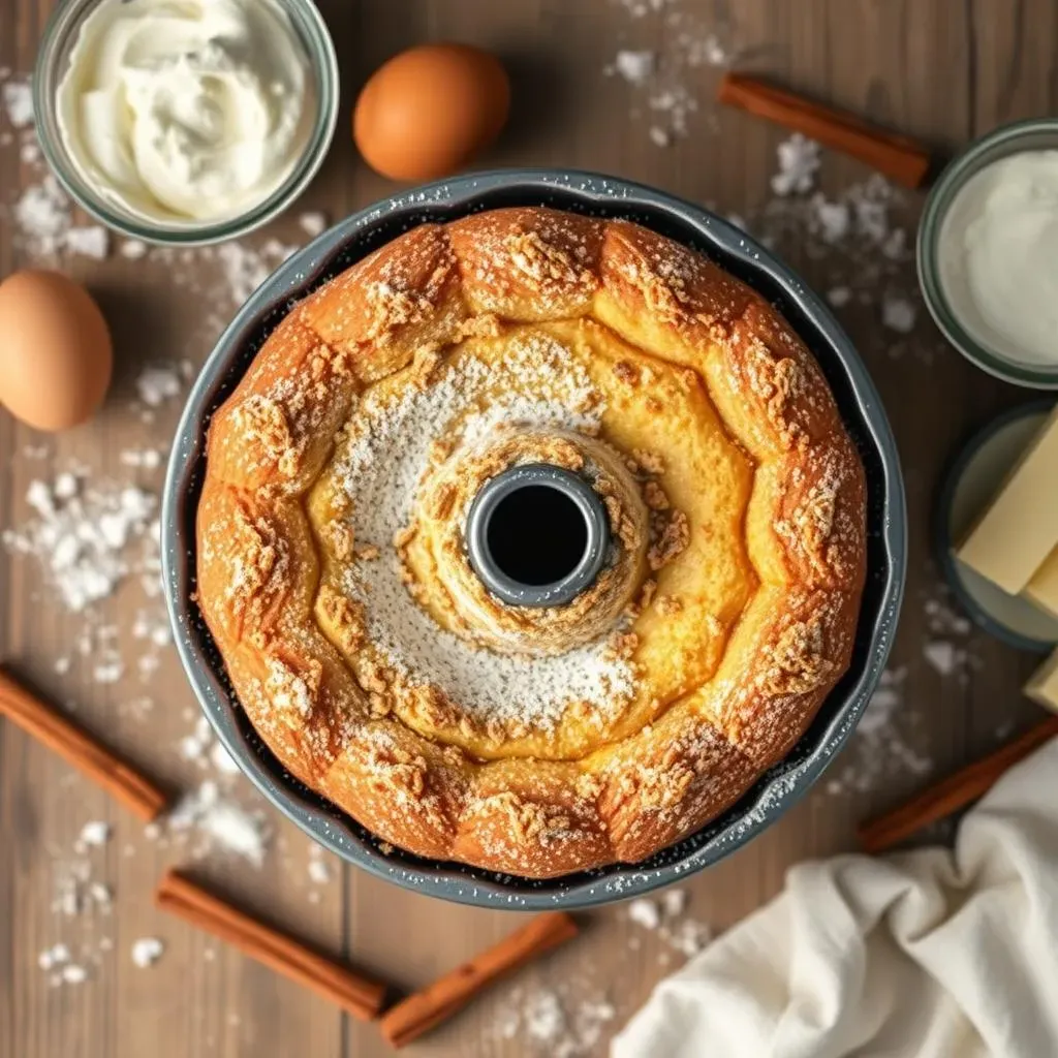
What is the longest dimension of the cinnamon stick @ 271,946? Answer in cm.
9.3cm
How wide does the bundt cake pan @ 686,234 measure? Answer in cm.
22.8cm
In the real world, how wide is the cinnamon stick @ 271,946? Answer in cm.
1.3cm
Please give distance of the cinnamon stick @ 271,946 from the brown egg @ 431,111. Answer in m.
0.306m
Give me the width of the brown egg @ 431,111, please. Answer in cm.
4.4cm
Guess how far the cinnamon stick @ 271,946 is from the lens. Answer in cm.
82.1cm
